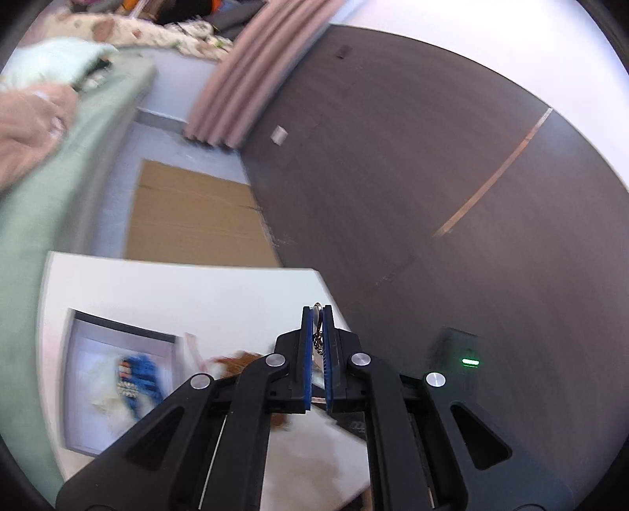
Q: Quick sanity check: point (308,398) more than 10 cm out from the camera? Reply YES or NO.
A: NO.
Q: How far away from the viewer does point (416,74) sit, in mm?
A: About 696 mm.
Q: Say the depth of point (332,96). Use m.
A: About 1.008 m.
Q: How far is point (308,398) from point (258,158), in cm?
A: About 153.6 cm.
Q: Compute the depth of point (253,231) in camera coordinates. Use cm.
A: About 118.3 cm.
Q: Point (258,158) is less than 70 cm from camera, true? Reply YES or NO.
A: NO.
